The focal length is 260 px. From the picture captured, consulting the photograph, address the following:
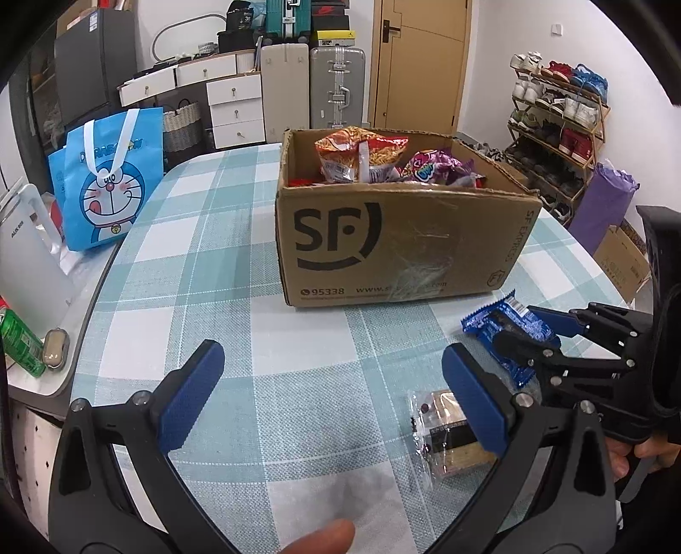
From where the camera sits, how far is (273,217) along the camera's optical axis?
354 millimetres

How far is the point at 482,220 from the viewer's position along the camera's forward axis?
0.582ft

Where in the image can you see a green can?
(19,345)

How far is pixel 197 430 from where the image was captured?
6.11 inches

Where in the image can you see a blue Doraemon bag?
(107, 183)

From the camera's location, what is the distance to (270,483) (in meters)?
0.13

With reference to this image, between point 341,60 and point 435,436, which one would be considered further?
point 341,60

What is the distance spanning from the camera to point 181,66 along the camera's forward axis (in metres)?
1.22

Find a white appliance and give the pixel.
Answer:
(26, 264)

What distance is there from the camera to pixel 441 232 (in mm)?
183

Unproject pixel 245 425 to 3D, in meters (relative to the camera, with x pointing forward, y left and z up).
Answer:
(0.165, 0.066, -0.120)

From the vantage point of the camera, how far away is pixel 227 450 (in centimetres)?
14.8

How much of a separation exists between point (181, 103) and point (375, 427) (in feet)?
7.67

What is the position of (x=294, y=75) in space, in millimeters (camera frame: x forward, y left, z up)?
(1493, 272, 1367)

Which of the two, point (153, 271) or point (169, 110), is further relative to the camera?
point (169, 110)

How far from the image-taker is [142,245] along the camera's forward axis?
309 millimetres

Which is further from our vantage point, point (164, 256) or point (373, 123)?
point (373, 123)

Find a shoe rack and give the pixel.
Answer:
(558, 128)

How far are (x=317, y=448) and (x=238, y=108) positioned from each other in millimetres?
2097

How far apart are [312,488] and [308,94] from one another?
2065 millimetres

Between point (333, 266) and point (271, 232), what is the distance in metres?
0.16

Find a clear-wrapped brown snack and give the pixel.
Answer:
[447,431]

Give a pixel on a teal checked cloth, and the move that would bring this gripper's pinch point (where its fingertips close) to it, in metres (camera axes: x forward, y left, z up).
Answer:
(192,264), offset (0.155, 0.170, 0.037)
